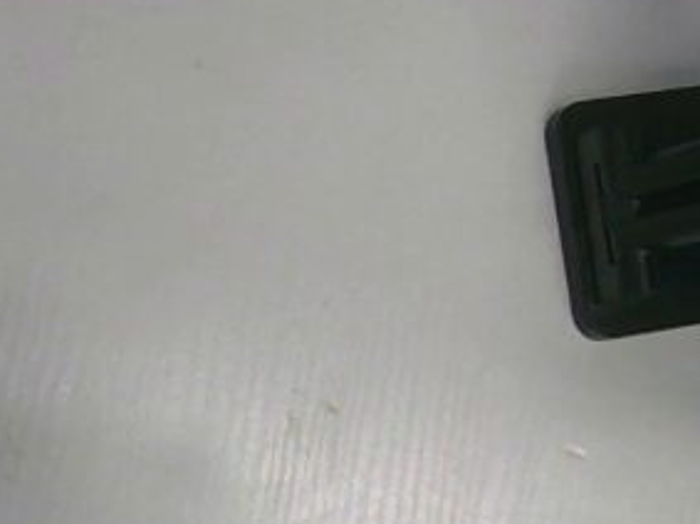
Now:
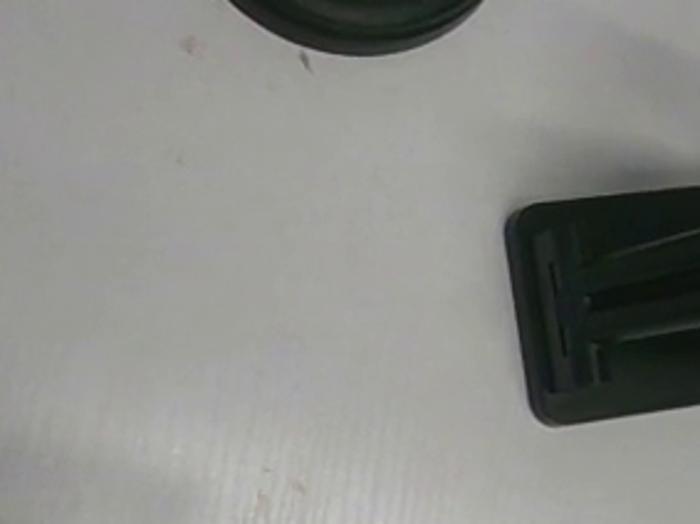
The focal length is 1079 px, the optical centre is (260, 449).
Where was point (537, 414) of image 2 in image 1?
[581, 326]
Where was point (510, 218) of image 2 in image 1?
[553, 117]
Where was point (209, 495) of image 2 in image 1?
[236, 419]
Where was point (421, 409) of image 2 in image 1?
[458, 324]
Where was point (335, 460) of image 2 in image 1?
[368, 380]
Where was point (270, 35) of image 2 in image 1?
out of view
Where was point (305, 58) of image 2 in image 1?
out of view
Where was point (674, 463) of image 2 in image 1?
out of view
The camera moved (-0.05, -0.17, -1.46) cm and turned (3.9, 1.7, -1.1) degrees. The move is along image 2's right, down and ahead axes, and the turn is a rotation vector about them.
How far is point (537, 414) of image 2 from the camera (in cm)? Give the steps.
In image 1: (581, 326)
Lens distortion: small
Without the rotation = (581, 326) rotated by (-3.9, -1.7, 1.1) degrees = (546, 406)
Shift in x = 546 - 537 = 9 px, too small to triangulate
Estimated depth ≈ 32.8 cm
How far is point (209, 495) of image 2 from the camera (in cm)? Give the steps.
In image 1: (236, 419)
Lens distortion: small
Without the rotation = (236, 419) rotated by (-3.9, -1.7, 1.1) degrees = (204, 492)
Shift in x = 204 - 209 = -5 px, too small to triangulate
Estimated depth ≈ 31.2 cm
